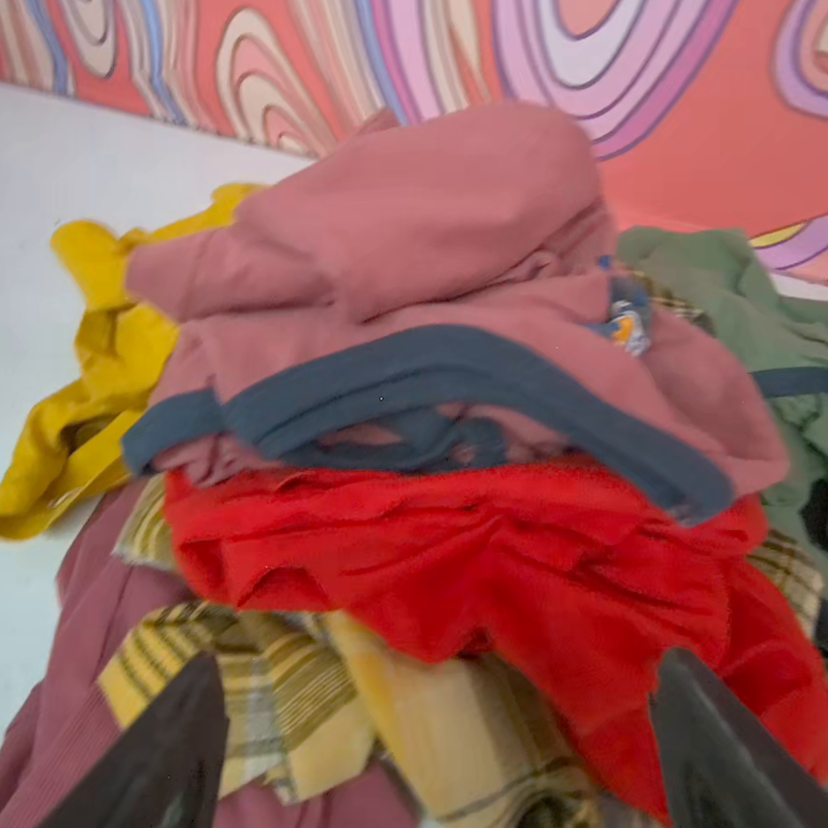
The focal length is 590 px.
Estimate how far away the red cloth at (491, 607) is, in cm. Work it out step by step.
True size ≈ 23.7 cm
Edge pixels: (173, 533), (826, 686)
Size in the image = √((826 − 173)² + (686 − 533)²) = 671 px
Distance = focal length × true size ÷ size in the image = 590 × 23.7 ÷ 671 = 20.8 cm
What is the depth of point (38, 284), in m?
0.419
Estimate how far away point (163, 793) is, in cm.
7.2
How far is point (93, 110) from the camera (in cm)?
58.4
